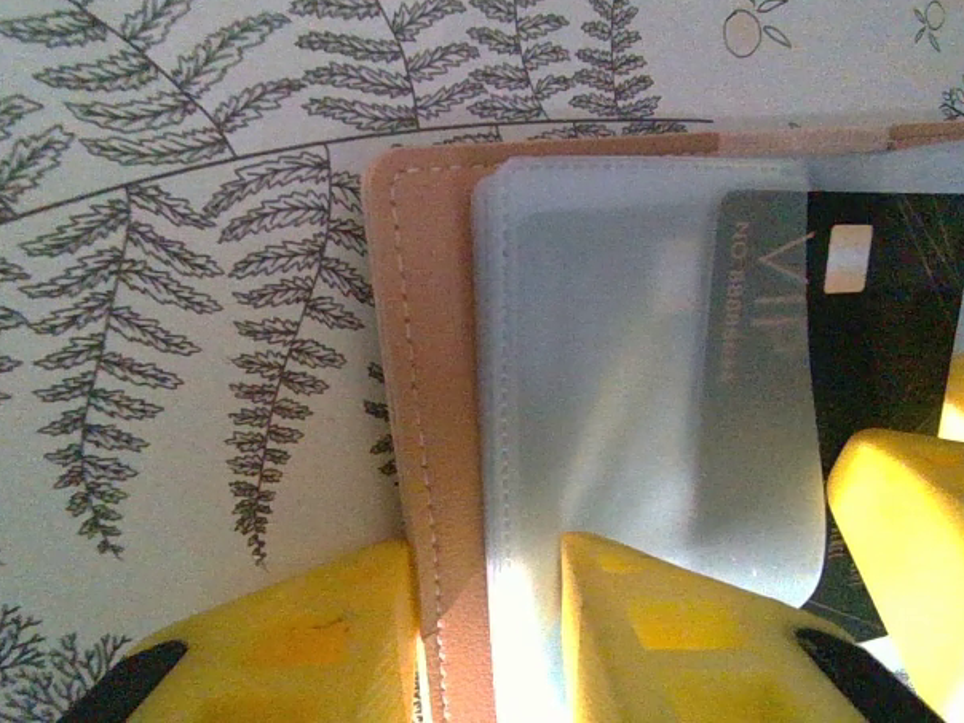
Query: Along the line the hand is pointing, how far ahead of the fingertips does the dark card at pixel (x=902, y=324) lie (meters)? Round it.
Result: The dark card at pixel (x=902, y=324): 0.03 meters.
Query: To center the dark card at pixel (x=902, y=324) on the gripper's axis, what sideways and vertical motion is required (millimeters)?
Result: Move the gripper 72 millimeters right and 27 millimeters up.
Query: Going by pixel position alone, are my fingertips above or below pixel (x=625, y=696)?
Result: The fingertips appear above pixel (x=625, y=696) in the shot.
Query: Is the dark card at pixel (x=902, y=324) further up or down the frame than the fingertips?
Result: The dark card at pixel (x=902, y=324) is further up in the frame.
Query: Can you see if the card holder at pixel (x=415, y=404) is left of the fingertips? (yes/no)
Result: Yes
